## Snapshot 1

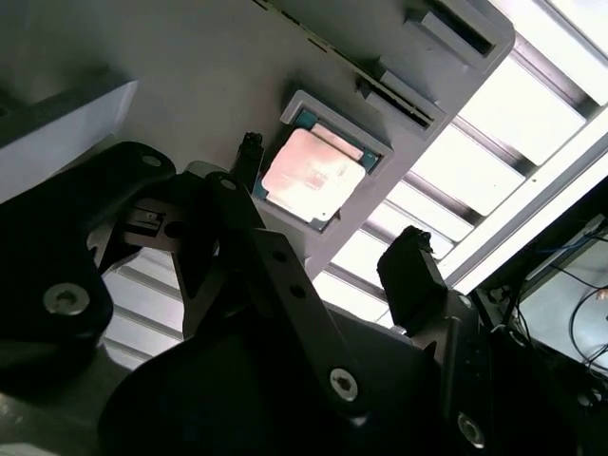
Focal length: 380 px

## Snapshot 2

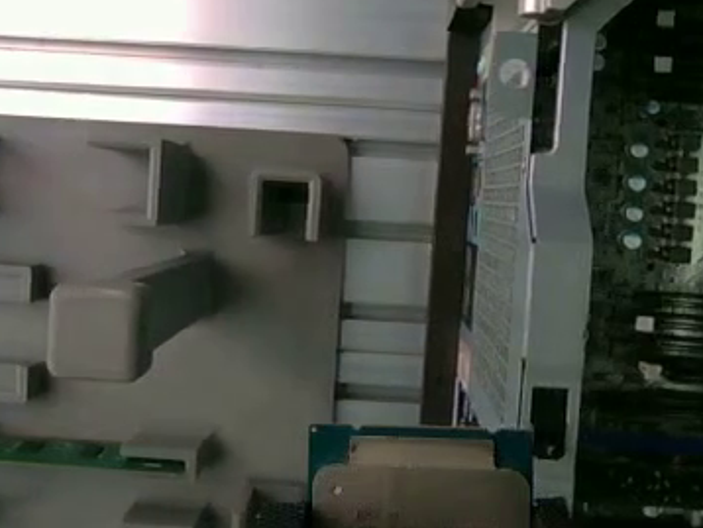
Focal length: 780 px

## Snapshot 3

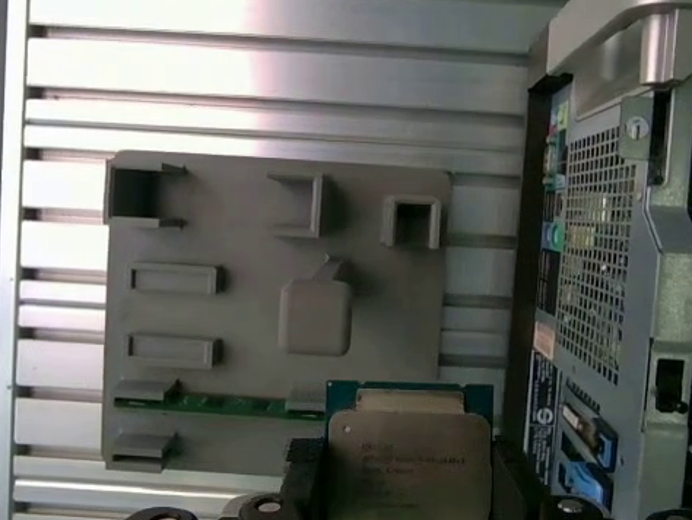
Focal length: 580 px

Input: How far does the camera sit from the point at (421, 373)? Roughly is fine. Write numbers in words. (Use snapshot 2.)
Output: three hundred eighty-six millimetres
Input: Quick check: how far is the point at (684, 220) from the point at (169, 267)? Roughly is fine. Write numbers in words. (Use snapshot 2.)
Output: two hundred twenty-nine millimetres
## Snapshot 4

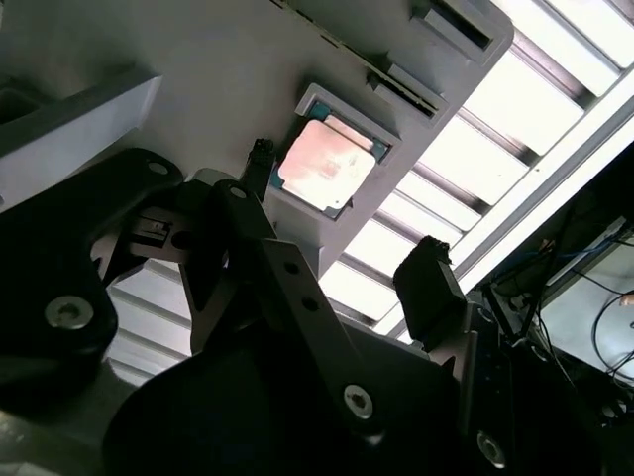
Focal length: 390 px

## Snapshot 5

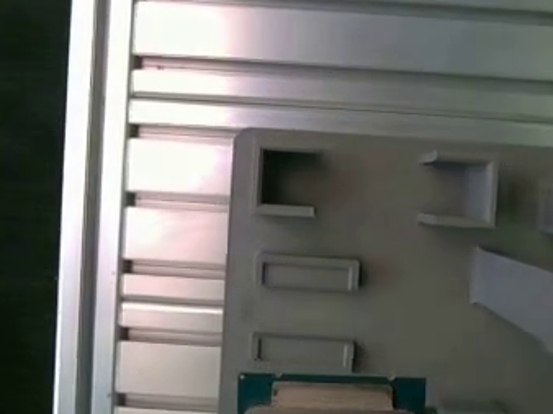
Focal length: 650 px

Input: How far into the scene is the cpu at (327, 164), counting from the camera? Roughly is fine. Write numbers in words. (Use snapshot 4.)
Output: two hundred twelve millimetres
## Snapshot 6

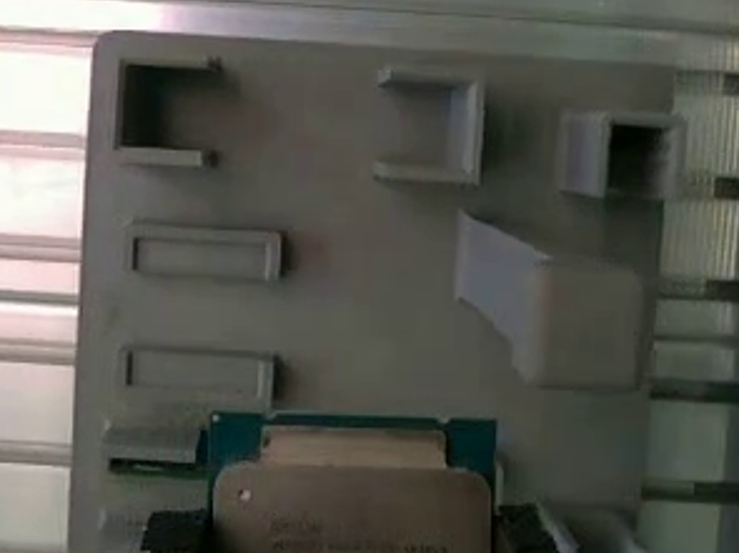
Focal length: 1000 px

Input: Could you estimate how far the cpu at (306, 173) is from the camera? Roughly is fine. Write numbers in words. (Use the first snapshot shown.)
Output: one hundred ninety-one millimetres
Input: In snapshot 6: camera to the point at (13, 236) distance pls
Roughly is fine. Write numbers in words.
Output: three hundred seventy-four millimetres
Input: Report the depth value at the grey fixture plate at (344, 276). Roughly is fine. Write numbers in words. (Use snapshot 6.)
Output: three hundred seventy-eight millimetres
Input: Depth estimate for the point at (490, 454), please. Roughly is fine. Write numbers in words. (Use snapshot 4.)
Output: sixty-six millimetres
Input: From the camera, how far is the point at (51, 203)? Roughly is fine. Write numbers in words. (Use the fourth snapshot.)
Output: seventy-eight millimetres
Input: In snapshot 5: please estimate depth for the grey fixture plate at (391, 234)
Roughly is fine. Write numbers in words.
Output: three hundred seventy-two millimetres
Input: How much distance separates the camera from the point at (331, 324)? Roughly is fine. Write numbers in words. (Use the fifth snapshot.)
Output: three hundred seventy-four millimetres
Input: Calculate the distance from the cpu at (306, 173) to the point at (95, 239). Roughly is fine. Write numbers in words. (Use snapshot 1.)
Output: one hundred twenty-four millimetres
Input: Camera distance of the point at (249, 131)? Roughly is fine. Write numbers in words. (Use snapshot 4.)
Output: two hundred eighteen millimetres
